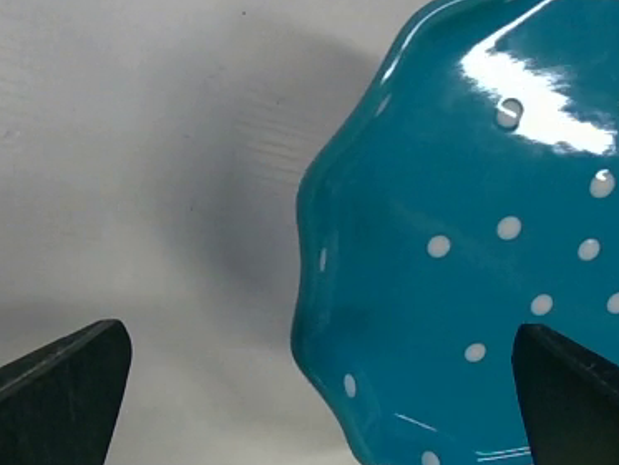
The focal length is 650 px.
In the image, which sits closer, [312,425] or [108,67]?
[108,67]

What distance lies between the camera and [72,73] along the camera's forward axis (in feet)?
0.68

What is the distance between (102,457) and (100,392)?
1.4 centimetres

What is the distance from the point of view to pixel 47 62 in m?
0.20

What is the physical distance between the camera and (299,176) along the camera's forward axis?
0.903 feet

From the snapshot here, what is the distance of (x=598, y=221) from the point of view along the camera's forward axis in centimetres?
20.3

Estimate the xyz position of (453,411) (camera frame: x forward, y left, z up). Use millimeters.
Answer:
(217, -49, -61)

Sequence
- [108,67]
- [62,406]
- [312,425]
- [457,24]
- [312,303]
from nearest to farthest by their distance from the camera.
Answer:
[62,406] < [457,24] < [312,303] < [108,67] < [312,425]

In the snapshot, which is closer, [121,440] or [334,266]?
[334,266]

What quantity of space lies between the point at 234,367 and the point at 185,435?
0.03 meters

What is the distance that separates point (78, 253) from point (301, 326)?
81 mm

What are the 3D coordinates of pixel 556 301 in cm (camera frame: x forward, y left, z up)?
(21.2, -8.3, -2.3)

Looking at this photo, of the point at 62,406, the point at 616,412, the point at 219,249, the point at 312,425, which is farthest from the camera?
the point at 312,425

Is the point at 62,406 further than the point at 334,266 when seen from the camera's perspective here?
No

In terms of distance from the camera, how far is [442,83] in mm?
174

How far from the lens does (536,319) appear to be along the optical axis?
213mm

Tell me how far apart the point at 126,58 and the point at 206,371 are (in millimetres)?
118

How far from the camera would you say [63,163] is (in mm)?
209

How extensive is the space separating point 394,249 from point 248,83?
0.329ft

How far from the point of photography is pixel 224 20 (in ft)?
0.80

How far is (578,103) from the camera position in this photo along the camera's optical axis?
18.5 cm

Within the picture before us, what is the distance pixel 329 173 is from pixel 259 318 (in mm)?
113

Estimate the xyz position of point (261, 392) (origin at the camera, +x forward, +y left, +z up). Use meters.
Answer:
(0.275, 0.020, -0.068)
